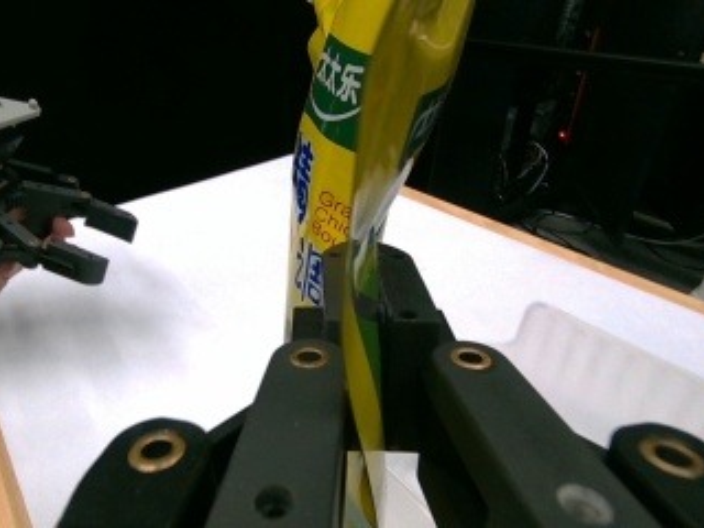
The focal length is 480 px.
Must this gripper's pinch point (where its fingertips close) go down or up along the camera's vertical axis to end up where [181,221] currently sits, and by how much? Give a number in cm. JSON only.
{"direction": "up", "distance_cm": 6.0}

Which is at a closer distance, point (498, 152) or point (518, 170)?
point (498, 152)

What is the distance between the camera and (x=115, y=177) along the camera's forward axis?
1.173 m

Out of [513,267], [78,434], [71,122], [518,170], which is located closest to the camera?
[78,434]

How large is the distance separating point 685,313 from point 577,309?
0.296 ft

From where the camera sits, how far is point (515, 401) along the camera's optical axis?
63 millimetres

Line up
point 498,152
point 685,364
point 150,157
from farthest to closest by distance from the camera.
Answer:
point 498,152
point 150,157
point 685,364

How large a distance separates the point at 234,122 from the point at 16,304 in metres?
1.027

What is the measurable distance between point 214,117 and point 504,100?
92.7cm

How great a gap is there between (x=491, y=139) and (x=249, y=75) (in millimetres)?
827

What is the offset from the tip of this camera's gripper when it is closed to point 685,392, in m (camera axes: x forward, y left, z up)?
(0.132, -0.162, -0.057)

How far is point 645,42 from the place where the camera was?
161.4 cm

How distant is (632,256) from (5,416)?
6.186 ft

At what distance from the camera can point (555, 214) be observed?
1.978 metres

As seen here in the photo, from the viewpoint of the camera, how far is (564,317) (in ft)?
0.924

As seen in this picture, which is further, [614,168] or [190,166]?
[614,168]

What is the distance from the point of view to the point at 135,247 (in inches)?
20.70

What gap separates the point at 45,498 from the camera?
275mm

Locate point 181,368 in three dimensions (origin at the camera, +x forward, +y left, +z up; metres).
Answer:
(0.369, 0.135, -0.083)

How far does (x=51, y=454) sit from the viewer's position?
0.985 feet

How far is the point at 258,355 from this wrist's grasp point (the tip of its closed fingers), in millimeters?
289

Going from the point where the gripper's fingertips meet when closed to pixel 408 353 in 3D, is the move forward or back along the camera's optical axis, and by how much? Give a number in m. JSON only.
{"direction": "back", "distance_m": 0.032}

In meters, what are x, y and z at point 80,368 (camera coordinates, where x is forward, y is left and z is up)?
(0.367, 0.217, -0.084)

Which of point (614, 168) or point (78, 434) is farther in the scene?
point (614, 168)

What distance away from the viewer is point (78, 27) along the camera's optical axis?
3.249ft

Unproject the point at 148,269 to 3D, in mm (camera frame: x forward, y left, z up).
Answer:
(488, 214, -6)

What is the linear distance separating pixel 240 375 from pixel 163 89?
3.444 ft
